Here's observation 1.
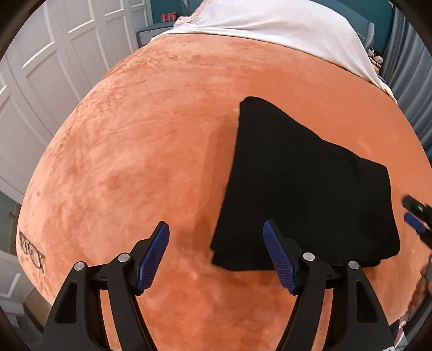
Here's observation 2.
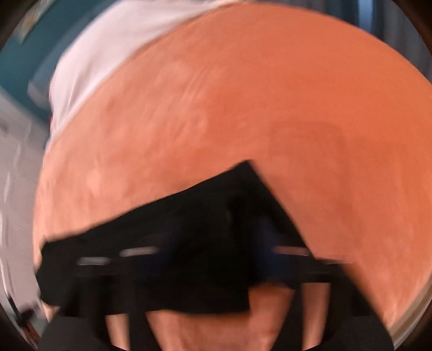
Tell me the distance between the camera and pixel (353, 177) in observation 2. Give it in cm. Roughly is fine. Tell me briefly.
12 cm, roughly.
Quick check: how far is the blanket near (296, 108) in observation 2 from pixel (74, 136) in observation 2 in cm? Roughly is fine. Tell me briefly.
approx 78 cm
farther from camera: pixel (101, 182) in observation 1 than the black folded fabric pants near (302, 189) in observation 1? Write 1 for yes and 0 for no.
1
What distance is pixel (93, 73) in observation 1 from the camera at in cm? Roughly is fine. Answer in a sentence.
I'd estimate 79 cm.
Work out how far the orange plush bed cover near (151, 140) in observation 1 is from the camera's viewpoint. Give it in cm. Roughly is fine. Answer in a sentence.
That's 27 cm.
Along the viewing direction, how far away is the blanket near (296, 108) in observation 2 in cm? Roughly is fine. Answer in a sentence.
It's 18 cm away.
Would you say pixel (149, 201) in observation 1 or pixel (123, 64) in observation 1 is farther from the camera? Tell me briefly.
Looks like pixel (123, 64) in observation 1.
